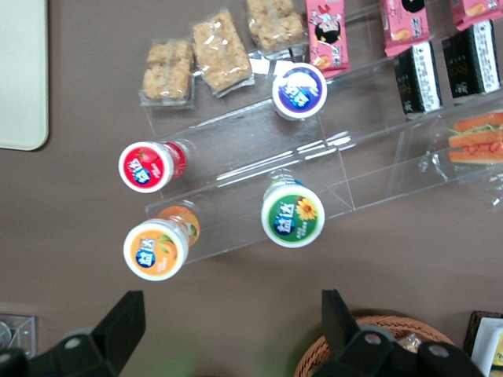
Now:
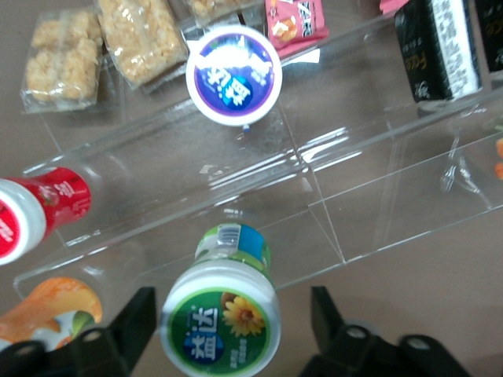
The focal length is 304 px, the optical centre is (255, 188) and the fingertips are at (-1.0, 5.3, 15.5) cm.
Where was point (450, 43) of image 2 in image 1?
[424, 79]
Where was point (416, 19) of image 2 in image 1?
[405, 63]
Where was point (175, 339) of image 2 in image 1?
[270, 220]
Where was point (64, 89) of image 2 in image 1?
[170, 91]
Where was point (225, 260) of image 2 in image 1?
[294, 184]
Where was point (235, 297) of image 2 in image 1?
[303, 198]
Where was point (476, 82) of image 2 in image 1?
[439, 103]
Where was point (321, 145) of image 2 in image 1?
[342, 138]
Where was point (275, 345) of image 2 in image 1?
[319, 229]
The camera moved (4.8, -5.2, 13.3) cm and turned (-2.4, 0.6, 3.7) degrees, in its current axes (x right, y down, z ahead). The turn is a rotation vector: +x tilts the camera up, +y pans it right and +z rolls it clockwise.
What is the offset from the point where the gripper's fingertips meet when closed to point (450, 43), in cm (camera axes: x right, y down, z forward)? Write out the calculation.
In image 1: (424, 79)
Lens distortion: small
Corrected for the turn = (424, 79) rotated by (2.4, -0.6, -3.7) degrees = (415, 54)
Disparity in x = 415 − 450 = -35 px
Pixels from centre = 415 − 255 = 160 px
Depth = (focal length × move right − pixels from centre × move ahead) / disparity = (304 × 4.8 − 160 × 13.3) / (-35) = (1459.2 − 2128) / (-35) = -668.8 / (-35) = 19.1 cm
Right of the camera ≈ 12.5 cm
Down from the camera ≈ -9.3 cm
Offset = (right, down, depth) − fingertips = (12.5, -9.3, 19.1) − (-1.0, 5.3, 15.5) = (13.5, -14.6, 3.6) cm
Would the fingertips close on that exact spot? no
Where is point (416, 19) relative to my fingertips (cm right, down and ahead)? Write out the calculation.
In image 1: (405, 63)
Lens distortion: small
Corrected for the turn = (405, 63) rotated by (2.4, -0.6, -3.7) degrees = (395, 39)
Disparity in x = 395 − 416 = -21 px
Pixels from centre = 395 − 255 = 140 px
Depth = (focal length × move right − pixels from centre × move ahead) / disparity = (304 × 4.8 − 140 × 13.3) / (-21) = (1459.2 − 1862) / (-21) = -402.8 / (-21) = 19.2 cm
Right of the camera ≈ 10.4 cm
Down from the camera ≈ -10.9 cm
Offset = (right, down, depth) − fingertips = (10.4, -10.9, 19.2) − (-1.0, 5.3, 15.5) = (11.4, -16.2, 3.7) cm
Would the fingertips close on that exact spot? no
